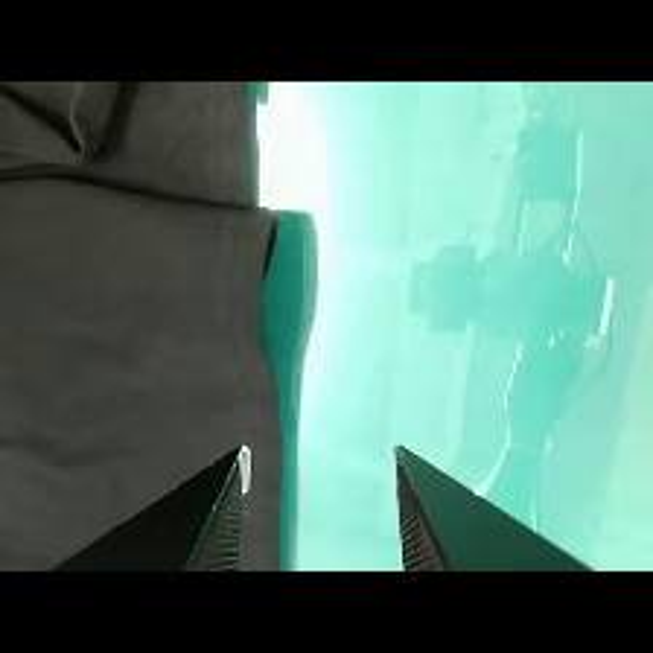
(1) What's the distance to the surface at 462,153 from the camera position?
[1] 26.2 cm
[2] 66.8 cm
[3] 41.8 cm
Solution: [1]
(2) What's the depth to the surface at 473,167?
[1] 58.2 cm
[2] 39.1 cm
[3] 26.2 cm
Solution: [3]
(3) Estimate, in the real 3D scene, the distance from the surface at 572,511 to the surface at 625,386.
[1] 13.7 cm
[2] 9.0 cm
[3] 5.9 cm
[4] 20.8 cm
Solution: [3]
